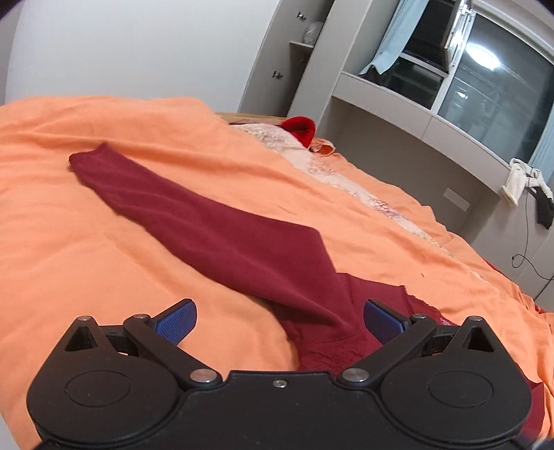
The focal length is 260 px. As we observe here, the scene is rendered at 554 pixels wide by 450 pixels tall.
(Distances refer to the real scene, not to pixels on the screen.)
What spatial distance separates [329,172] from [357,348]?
2.332ft

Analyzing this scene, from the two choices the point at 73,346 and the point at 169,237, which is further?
the point at 169,237

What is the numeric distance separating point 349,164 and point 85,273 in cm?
122.2

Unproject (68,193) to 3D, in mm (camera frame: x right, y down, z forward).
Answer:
(-276, -60, 245)

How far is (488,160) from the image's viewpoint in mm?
1182

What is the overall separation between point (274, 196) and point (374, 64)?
66.22 inches

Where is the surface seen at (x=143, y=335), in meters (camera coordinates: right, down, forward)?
(-0.051, 0.035, 0.080)

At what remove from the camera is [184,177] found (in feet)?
1.33

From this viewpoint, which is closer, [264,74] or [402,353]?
[402,353]

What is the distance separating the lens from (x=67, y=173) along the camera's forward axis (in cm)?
26.7

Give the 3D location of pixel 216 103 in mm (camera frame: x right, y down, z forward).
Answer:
(-451, -933, 1562)

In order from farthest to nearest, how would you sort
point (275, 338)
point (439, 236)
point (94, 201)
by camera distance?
point (439, 236) > point (94, 201) > point (275, 338)

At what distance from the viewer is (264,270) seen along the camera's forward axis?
0.27 m

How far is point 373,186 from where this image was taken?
3.423 ft

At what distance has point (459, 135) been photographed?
1240 mm

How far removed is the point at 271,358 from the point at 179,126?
46.3 centimetres

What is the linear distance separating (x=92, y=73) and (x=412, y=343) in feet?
4.75

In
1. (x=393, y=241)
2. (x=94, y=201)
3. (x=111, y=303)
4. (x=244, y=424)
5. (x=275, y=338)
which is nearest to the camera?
(x=244, y=424)

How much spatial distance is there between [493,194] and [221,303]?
6.461 ft

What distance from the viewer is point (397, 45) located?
1.45 m

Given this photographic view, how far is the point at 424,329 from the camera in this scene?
0.267 feet

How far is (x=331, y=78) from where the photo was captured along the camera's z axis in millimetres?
1533

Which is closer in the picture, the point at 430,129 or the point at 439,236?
the point at 439,236
